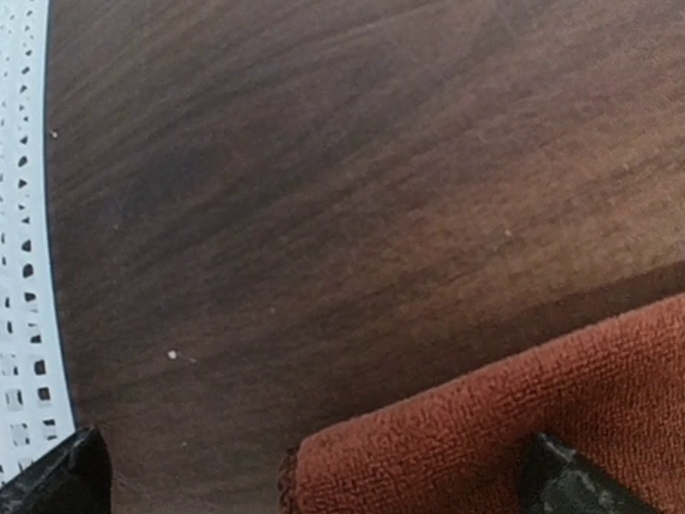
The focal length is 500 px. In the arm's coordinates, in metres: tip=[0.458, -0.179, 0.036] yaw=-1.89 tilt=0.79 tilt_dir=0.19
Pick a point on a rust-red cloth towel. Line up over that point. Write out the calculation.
Rust-red cloth towel: pixel (658, 389)
Spot straight below the gripper: (325, 462)
Error right in the image ≈ 0.070 m
Error up in the image ≈ 0.014 m
Image right, in the arm's axes = (cos(yaw), sin(yaw)) = (cos(-1.89), sin(-1.89)) = (-0.314, -0.949)
Image up, in the arm's axes = (-sin(yaw), cos(yaw)) = (0.949, -0.314)
Move = error right × image right + error up × image up = 0.070 × (-0.314, -0.949) + 0.014 × (0.949, -0.314) = (-0.009, -0.071) m
New position = tip + move = (0.458, -0.179) + (-0.009, -0.071) = (0.449, -0.250) m
Length of the move = √((-0.009)² + (-0.071)²) = 0.072 m
Lined up before the move (within 0.02 m)? 0.072 ≥ 0.02, so no
